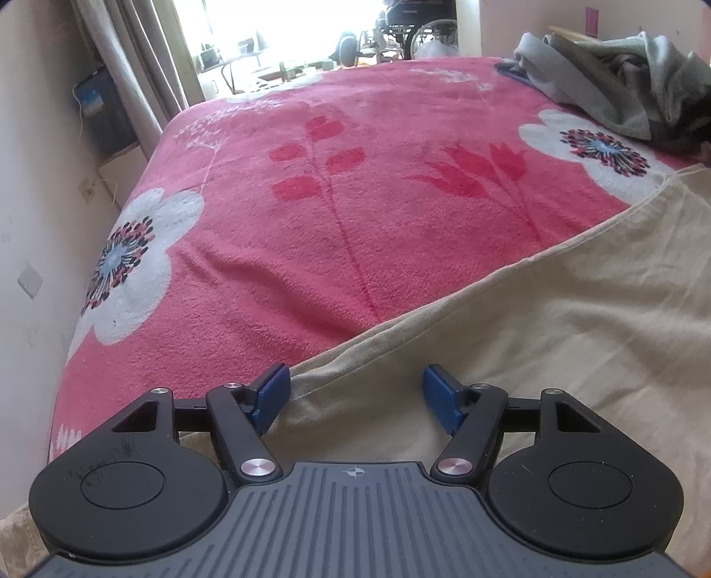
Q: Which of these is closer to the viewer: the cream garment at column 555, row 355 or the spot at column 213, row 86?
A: The cream garment at column 555, row 355.
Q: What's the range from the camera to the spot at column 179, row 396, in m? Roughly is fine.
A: Approx. 0.17 m.
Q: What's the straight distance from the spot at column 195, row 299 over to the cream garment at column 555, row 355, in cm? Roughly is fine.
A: Approx. 23 cm.
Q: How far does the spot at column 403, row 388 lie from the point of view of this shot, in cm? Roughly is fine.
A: Approx. 15 cm.
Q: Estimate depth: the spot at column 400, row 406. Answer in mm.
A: Approx. 150 mm.
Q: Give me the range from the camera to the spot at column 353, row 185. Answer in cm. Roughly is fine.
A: Approx. 28 cm.
